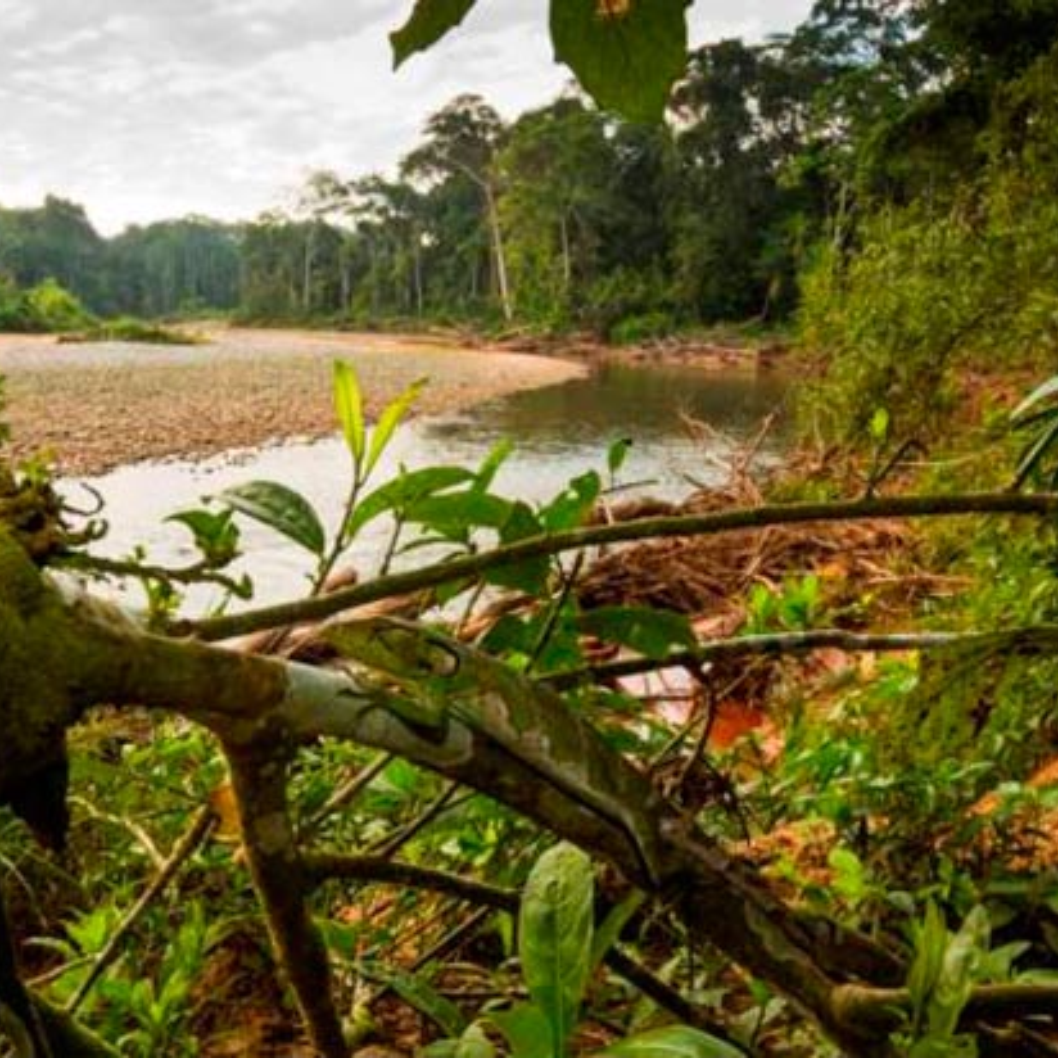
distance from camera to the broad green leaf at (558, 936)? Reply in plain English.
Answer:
The distance between the lens and the broad green leaf at (558, 936) is 115.2 cm.
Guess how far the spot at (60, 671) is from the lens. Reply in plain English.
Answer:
From where the picture was taken, the spot at (60, 671) is about 114.7 cm away.
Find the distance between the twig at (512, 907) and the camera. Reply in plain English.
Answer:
Relative to the camera, the twig at (512, 907) sits at a depth of 122.6 cm.
